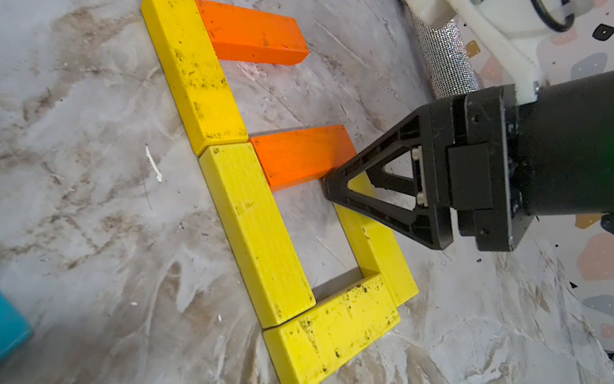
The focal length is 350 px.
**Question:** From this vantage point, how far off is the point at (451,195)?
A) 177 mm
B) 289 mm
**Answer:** A) 177 mm

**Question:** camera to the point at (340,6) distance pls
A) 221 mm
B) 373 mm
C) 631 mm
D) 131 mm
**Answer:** B) 373 mm

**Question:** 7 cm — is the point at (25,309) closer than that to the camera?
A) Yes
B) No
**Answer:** B) No

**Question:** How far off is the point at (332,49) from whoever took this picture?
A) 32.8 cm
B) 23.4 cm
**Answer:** A) 32.8 cm

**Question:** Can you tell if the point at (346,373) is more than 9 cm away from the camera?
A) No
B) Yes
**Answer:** B) Yes

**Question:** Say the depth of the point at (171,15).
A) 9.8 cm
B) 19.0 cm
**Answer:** B) 19.0 cm

